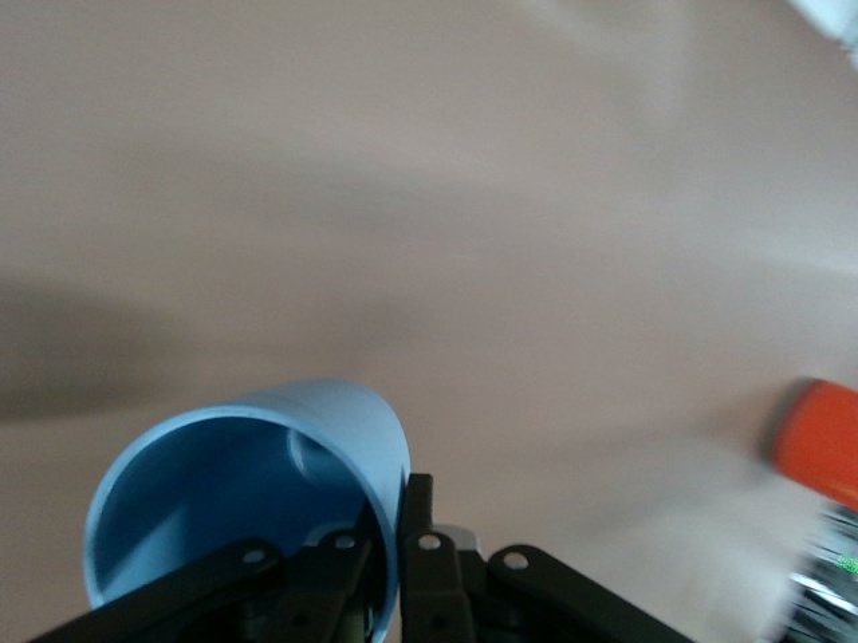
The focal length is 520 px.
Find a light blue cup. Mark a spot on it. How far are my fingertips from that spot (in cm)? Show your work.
Where the fingertips would meet: at (400, 523), depth: about 16.4 cm
Light blue cup: at (282, 465), depth: about 21.4 cm
Ahead = object depth - fingertip depth = 21.4 - 16.4 = 5.0 cm
Right of the fingertips: about -5.2 cm
Down from the fingertips: about -0.5 cm
Straight-line distance = sqrt(ahead^2 + right^2 + down^2) = sqrt(5.0^2 + (-5.2)^2 + (-0.5)^2) = 7.2 cm
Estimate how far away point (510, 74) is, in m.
0.37
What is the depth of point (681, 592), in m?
0.86
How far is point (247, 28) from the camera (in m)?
0.27
